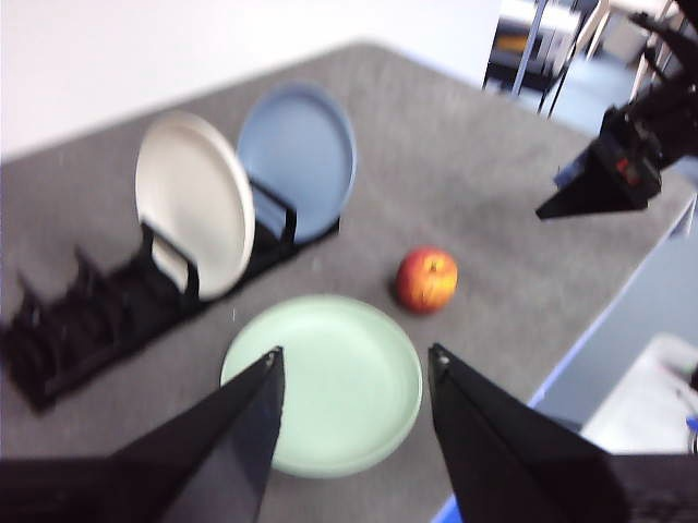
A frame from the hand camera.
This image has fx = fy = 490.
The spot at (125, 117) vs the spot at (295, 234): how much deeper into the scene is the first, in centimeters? 23.7
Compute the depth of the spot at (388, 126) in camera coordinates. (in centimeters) 88.4
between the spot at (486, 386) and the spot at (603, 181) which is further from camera spot at (603, 181)
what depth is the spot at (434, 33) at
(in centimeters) 137.3
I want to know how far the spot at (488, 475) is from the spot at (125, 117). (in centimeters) 91.8
